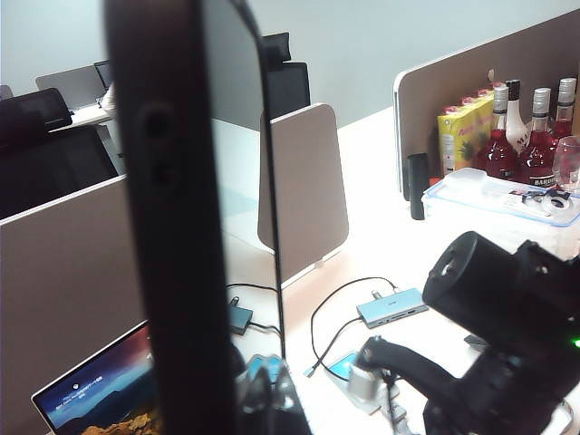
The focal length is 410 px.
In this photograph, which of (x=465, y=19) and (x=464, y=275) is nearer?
(x=464, y=275)

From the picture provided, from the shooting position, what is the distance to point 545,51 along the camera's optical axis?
133.8 centimetres

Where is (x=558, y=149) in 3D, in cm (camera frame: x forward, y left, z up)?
(87.9, -55.5, 14.6)

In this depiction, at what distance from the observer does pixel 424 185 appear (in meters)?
1.000

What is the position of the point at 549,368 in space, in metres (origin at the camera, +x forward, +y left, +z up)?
(0.262, -0.160, -0.095)

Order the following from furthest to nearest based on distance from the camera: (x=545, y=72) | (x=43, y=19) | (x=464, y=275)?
1. (x=43, y=19)
2. (x=545, y=72)
3. (x=464, y=275)

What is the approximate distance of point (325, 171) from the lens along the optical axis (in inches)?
33.35

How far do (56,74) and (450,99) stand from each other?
332.6 centimetres

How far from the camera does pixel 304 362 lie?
2.244 feet

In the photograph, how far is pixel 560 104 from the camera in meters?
0.913

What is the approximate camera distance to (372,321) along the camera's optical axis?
723 millimetres

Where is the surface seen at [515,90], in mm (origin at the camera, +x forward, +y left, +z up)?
(969, -509, 301)

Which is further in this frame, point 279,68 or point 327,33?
point 327,33

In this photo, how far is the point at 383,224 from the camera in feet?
3.417

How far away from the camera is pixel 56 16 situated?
10.552 feet

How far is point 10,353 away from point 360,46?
269.6 cm

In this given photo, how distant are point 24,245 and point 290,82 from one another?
83.26 inches

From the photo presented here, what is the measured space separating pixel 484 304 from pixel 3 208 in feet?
6.756

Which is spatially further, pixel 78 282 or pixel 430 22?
pixel 430 22

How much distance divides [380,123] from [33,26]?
2.927 m

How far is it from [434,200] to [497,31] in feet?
5.423

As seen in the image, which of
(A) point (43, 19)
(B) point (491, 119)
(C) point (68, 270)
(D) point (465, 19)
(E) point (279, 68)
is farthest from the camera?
(A) point (43, 19)

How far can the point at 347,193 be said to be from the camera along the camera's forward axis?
4.074 ft
